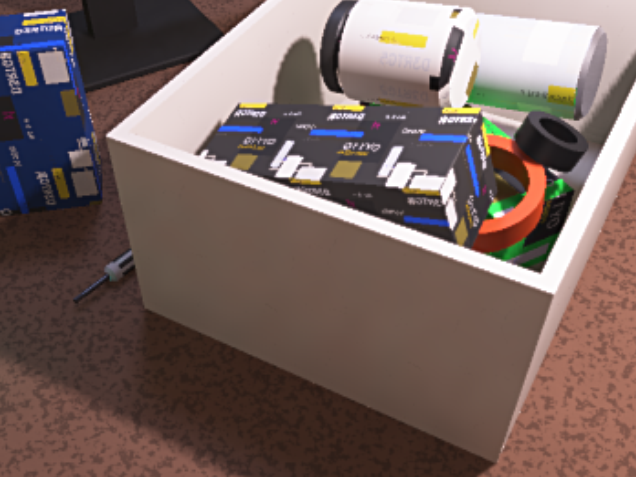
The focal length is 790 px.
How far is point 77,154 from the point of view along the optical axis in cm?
69.0

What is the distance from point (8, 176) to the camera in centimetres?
69.0

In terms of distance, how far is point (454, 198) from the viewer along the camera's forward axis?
49.6 centimetres

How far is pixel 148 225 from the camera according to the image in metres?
0.561

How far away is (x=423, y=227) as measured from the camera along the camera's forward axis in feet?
1.667

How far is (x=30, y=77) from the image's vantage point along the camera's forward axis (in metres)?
0.633

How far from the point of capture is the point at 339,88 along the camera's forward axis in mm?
667

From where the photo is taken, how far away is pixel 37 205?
71.7 centimetres

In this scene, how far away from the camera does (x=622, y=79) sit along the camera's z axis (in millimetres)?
749
